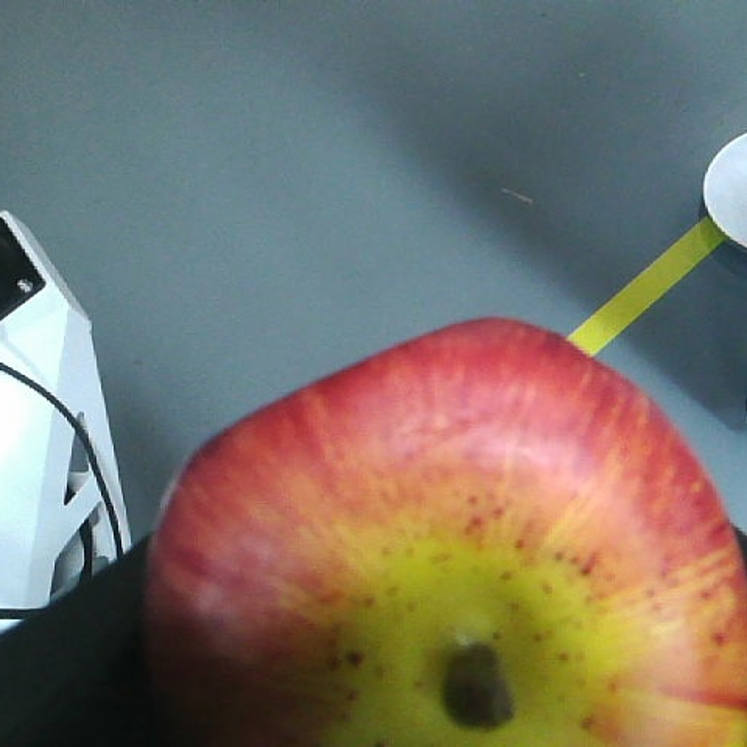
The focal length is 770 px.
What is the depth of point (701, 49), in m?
1.528
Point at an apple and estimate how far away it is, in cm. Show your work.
Position in the image: (456, 529)
Edges: (156, 533), (732, 533)
Apparent size = 732 − 156 = 576 px
Real size ≈ 6.4 cm
Distance from the camera = focal length × real size ÷ apparent size = 770 × 6.4 ÷ 576 = 8.6 cm
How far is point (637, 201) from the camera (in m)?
1.369
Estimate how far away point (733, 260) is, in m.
1.269
